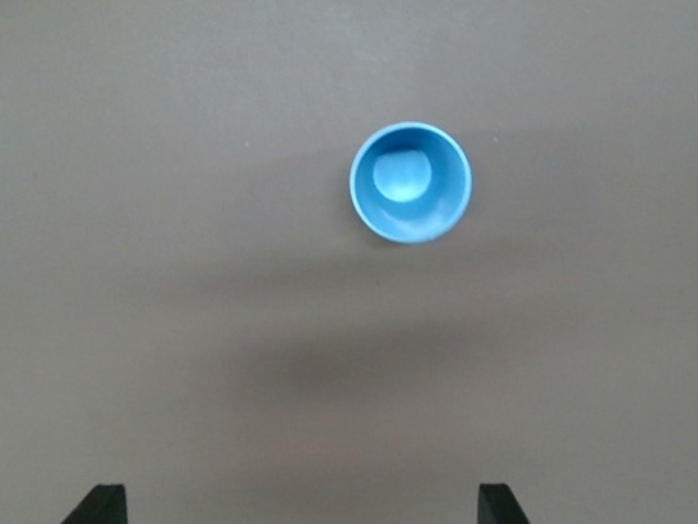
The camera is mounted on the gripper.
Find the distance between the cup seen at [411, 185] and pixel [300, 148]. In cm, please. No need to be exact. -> 10 cm
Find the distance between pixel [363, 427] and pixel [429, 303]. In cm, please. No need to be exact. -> 13 cm
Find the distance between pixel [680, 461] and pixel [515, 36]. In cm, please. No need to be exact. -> 42 cm
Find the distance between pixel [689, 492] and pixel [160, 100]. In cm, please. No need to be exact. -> 60 cm
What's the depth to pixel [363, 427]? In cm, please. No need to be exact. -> About 55 cm.
